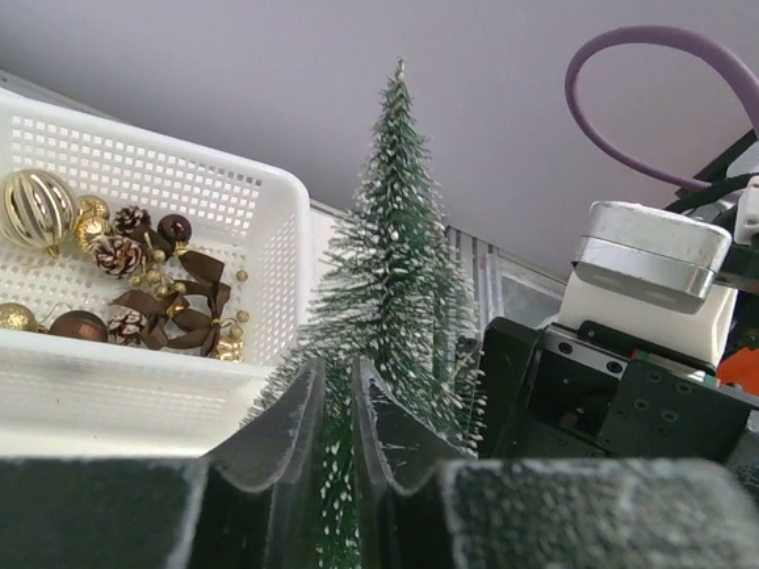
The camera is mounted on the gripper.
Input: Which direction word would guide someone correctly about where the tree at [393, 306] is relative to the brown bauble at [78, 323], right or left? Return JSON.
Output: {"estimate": "right"}
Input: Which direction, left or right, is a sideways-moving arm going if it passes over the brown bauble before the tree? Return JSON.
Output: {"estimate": "right"}
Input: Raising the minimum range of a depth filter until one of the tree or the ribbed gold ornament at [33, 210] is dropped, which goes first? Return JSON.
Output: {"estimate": "the tree"}
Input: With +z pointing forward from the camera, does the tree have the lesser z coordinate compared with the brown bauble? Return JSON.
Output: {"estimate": "yes"}
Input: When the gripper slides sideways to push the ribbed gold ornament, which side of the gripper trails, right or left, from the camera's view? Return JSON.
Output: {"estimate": "right"}
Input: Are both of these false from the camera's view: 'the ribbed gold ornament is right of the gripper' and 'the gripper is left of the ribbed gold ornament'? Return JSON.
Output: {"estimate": "yes"}
